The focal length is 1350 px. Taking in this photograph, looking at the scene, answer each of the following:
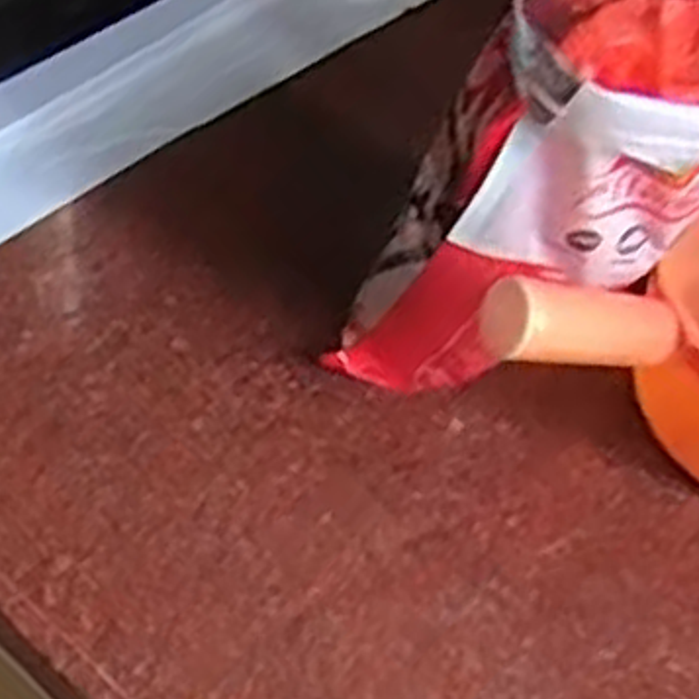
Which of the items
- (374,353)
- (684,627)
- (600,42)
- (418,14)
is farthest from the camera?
(418,14)

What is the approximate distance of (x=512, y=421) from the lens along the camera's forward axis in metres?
0.70

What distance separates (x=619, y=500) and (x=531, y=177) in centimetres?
18.5

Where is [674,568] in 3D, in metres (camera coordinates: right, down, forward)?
(0.156, 0.105, 0.653)

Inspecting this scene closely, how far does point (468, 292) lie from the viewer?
24.98 inches

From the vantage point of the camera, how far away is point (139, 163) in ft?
2.53

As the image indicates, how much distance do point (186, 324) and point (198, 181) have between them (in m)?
0.11

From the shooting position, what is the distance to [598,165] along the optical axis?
0.56m

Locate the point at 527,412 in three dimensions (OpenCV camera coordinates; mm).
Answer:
(91, 32, 699)

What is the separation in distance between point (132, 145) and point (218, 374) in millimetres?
164

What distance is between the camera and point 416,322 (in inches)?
26.69

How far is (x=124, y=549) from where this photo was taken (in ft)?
2.04

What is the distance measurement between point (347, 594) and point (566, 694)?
0.11 m

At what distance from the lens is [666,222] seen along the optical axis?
1.968ft

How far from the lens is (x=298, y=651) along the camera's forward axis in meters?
0.60

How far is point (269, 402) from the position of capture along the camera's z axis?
688 millimetres

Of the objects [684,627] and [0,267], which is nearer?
[684,627]

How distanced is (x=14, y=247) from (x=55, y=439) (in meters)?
0.13

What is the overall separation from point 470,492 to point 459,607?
0.219 feet

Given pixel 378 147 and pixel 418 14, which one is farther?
pixel 418 14

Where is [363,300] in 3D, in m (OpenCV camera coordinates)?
(0.007, -0.024, 0.692)

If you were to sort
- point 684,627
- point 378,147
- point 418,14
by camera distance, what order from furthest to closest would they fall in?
point 418,14
point 378,147
point 684,627

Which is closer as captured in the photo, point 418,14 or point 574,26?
point 574,26
